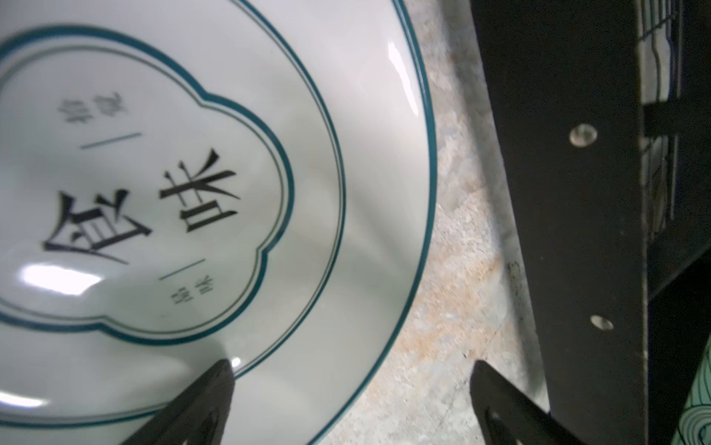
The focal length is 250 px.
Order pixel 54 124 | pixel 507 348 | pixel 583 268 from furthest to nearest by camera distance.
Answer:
pixel 507 348 > pixel 583 268 > pixel 54 124

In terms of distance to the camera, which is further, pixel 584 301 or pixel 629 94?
pixel 584 301

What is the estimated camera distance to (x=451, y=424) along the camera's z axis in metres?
0.180

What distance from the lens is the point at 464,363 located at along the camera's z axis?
0.178 metres

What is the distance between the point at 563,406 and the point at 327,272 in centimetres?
20.1

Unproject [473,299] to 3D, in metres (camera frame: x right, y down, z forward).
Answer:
(0.086, 0.046, 0.174)

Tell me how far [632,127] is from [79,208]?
0.184m

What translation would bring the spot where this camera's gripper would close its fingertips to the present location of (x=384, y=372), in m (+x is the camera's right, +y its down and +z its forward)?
(0.020, 0.026, 0.049)

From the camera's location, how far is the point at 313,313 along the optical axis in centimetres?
11.8

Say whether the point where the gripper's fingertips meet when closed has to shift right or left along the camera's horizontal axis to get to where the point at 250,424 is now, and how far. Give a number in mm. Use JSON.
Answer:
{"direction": "left", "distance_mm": 44}

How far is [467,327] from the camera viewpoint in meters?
0.175

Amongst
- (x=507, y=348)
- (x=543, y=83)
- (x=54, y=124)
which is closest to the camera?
(x=54, y=124)

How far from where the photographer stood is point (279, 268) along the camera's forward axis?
0.106 meters

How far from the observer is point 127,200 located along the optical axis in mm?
80

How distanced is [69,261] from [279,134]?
76mm

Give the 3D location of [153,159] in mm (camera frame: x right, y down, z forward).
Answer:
(-64, -21, 82)

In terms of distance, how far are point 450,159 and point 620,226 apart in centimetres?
7.8

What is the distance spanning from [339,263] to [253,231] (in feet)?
0.137

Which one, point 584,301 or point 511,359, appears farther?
point 511,359

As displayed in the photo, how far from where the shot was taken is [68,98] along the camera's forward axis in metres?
0.070

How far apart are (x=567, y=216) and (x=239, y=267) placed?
150mm

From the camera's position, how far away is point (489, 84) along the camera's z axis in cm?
11.8

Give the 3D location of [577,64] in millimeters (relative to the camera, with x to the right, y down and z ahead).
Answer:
(83, -56, 91)

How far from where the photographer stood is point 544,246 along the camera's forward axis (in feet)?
0.443

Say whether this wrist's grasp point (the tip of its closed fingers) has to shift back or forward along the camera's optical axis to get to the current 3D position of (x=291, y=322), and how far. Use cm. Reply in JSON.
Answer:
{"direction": "forward", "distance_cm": 1.9}

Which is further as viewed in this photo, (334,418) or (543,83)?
(334,418)

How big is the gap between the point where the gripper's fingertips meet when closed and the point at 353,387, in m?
0.051
